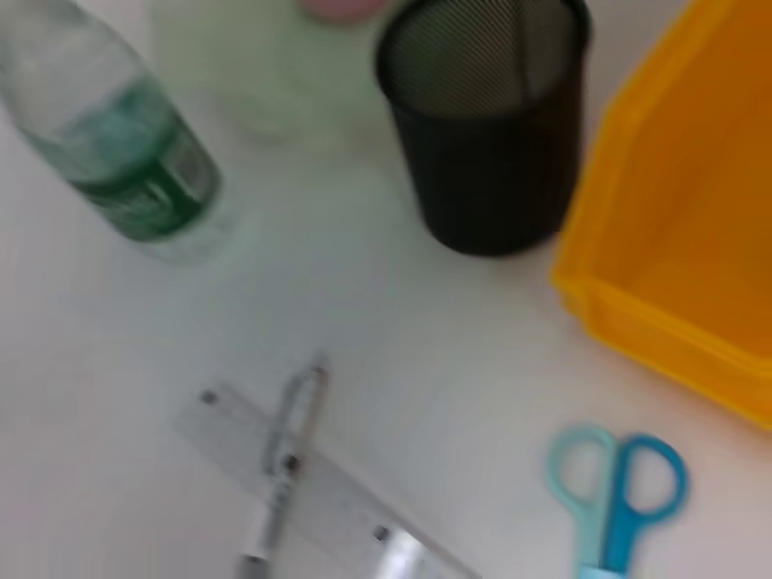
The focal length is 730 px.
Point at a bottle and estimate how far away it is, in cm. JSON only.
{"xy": [116, 145], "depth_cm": 30.9}
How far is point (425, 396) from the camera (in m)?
0.322
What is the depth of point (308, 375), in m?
0.334
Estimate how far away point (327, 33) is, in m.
0.441
